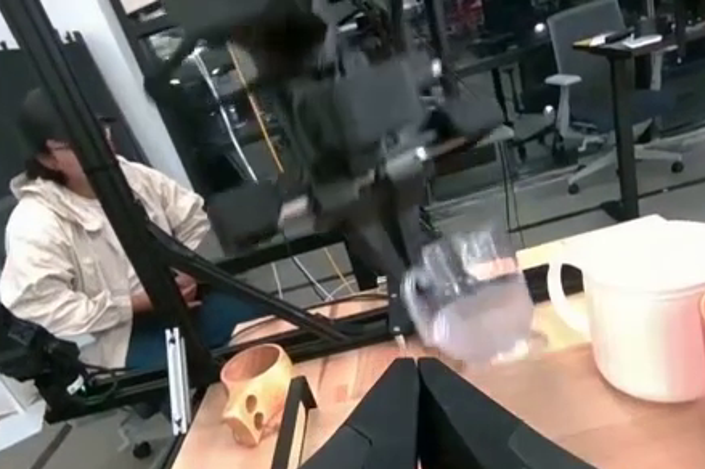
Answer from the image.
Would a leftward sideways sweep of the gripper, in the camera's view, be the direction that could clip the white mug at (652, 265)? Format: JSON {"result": "no"}
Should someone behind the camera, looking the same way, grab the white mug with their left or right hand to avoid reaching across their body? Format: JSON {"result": "right"}
